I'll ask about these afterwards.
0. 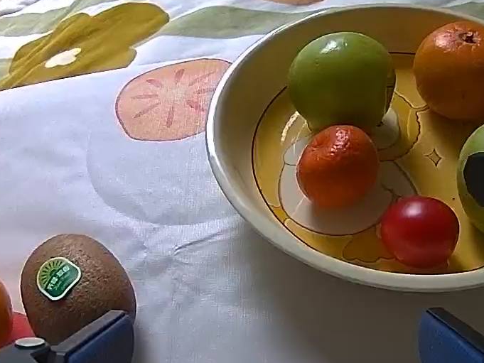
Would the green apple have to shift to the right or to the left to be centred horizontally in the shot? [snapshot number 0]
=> left
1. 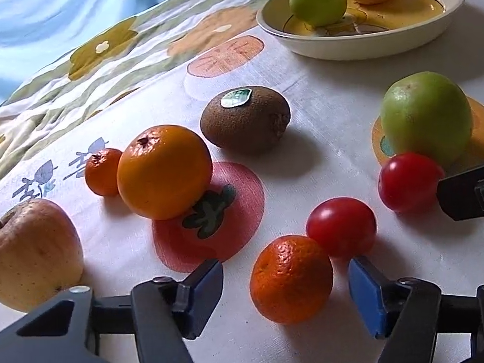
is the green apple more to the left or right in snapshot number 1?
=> right
